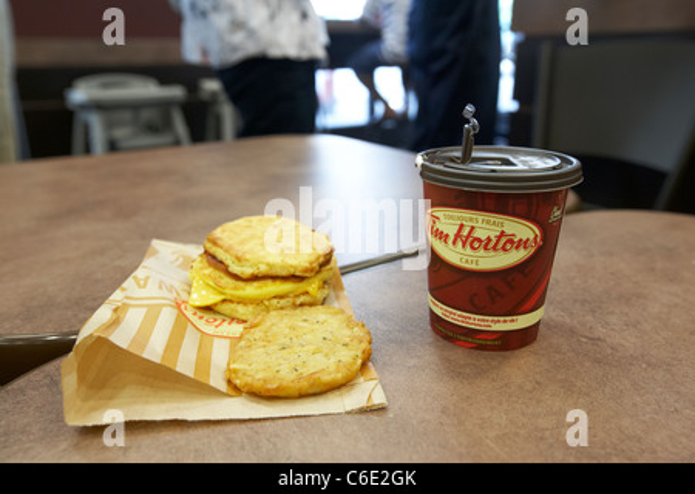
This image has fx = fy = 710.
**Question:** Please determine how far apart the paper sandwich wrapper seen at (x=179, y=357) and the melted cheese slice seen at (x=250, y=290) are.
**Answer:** 64 millimeters

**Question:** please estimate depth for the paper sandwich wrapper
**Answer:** 364 millimeters

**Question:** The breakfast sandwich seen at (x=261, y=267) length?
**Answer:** 85 millimeters

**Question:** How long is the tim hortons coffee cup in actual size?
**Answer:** 127 millimeters

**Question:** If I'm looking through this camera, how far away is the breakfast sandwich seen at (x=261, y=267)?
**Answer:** 410 millimeters

